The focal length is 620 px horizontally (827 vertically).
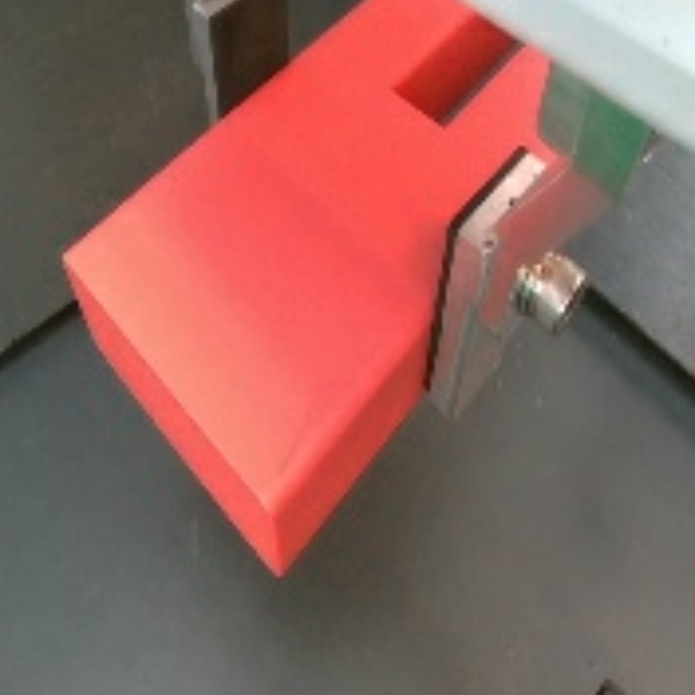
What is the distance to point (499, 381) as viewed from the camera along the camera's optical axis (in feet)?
0.83

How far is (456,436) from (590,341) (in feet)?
0.24

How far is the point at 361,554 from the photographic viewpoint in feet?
0.70

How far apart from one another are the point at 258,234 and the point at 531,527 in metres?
0.14

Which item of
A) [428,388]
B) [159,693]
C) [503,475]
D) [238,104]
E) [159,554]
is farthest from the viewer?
[503,475]

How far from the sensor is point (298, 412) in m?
0.12

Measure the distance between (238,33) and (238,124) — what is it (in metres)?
0.02

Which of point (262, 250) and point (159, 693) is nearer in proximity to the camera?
point (262, 250)

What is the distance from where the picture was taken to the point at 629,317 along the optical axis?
0.26m

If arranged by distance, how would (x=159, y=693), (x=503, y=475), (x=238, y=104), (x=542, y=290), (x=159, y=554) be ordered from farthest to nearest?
(x=503, y=475), (x=159, y=554), (x=159, y=693), (x=238, y=104), (x=542, y=290)

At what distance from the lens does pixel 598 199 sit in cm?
11.0

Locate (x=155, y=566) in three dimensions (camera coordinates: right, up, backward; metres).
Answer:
(-0.065, -0.056, -0.204)

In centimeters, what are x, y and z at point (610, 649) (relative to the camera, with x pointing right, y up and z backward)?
(8.8, -7.6, -20.7)

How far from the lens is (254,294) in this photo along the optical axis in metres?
0.13

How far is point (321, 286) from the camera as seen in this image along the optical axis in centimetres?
12.9

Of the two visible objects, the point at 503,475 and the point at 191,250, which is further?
the point at 503,475

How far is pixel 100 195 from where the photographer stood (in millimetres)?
246

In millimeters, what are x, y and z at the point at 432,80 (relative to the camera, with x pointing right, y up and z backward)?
(23, 54, -171)

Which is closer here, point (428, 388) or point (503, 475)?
point (428, 388)

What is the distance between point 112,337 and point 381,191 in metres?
0.07

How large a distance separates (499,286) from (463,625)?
121 mm

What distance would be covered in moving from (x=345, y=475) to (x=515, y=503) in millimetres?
123

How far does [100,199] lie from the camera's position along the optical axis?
0.25m
